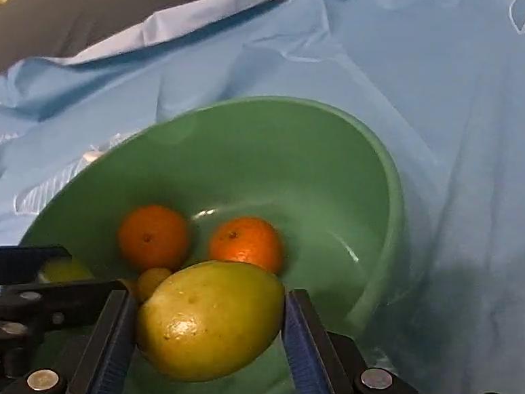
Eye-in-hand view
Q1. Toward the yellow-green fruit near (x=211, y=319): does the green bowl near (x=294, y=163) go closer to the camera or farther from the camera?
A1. closer

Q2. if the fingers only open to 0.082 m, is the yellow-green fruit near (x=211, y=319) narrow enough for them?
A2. yes

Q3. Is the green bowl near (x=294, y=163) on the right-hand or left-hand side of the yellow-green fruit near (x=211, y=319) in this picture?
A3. right

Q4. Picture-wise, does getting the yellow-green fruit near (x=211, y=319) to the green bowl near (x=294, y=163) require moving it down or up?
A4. up

